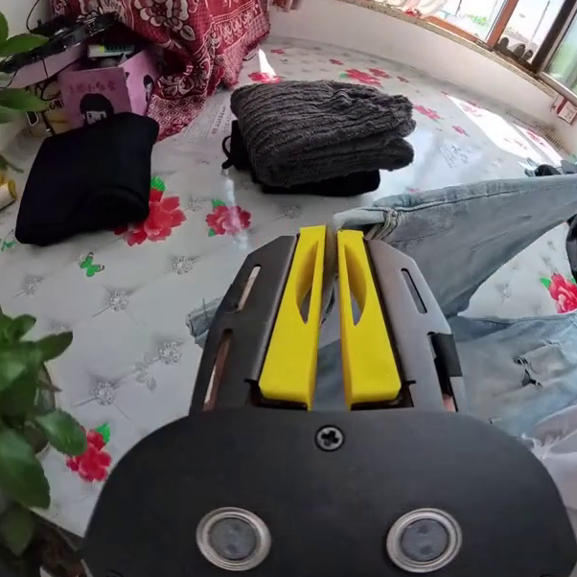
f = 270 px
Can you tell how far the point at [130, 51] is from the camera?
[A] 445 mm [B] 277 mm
[A]

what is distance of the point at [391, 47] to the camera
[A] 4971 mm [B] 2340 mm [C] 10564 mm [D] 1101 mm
[D]

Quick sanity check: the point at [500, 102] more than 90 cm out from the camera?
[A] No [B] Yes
[B]

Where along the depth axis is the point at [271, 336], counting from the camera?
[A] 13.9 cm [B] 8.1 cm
[B]

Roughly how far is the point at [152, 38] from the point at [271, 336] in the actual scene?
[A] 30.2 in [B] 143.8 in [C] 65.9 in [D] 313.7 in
[A]

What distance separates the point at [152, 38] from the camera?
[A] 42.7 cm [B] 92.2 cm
[A]

